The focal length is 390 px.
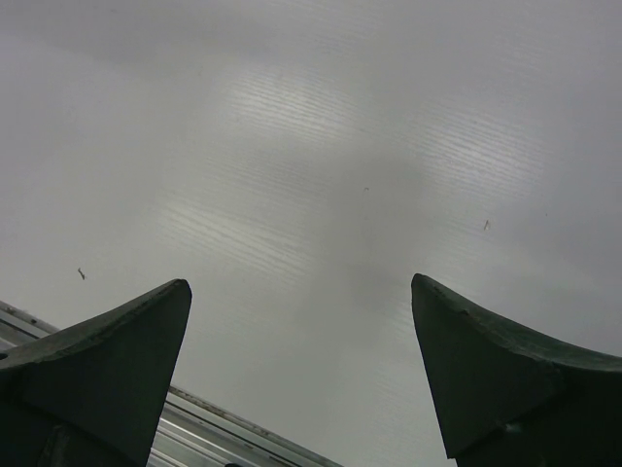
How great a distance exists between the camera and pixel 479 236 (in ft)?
0.896

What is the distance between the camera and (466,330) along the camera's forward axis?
0.096m

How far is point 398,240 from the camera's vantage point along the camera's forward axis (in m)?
0.288

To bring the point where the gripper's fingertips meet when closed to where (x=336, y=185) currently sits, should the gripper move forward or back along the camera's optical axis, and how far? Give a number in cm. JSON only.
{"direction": "forward", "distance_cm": 14.3}

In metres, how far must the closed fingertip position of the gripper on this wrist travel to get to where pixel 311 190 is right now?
0.158

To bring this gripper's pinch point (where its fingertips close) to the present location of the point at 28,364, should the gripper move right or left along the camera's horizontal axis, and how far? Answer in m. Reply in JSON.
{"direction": "left", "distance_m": 0.047}

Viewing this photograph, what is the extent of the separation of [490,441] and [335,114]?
0.242 meters

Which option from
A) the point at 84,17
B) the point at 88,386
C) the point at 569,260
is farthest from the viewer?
the point at 84,17

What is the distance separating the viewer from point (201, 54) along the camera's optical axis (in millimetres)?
301

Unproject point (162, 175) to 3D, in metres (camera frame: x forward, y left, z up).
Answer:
(0.327, 0.128, 0.052)

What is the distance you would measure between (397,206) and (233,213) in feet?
0.434

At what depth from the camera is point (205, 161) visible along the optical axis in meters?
0.315

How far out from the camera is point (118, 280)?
358 mm

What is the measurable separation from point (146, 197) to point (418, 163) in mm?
230

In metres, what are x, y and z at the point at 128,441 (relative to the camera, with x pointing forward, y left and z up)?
(0.100, 0.049, -0.054)

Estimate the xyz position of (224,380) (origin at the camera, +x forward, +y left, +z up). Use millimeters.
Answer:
(349, 81, -132)

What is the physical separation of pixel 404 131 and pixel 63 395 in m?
0.253

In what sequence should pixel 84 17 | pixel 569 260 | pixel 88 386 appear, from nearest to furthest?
pixel 88 386 < pixel 569 260 < pixel 84 17

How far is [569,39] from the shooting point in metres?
0.240

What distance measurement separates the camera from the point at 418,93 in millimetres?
267

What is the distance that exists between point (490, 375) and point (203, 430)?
1.156 feet

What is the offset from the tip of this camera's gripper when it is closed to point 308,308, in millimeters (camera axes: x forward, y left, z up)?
(166, -2, -40)

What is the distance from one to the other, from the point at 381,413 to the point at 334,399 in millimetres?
40

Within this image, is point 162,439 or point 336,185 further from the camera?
point 162,439

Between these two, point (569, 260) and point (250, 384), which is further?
point (250, 384)

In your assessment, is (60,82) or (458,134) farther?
(60,82)

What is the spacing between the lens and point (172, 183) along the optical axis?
1.070 ft
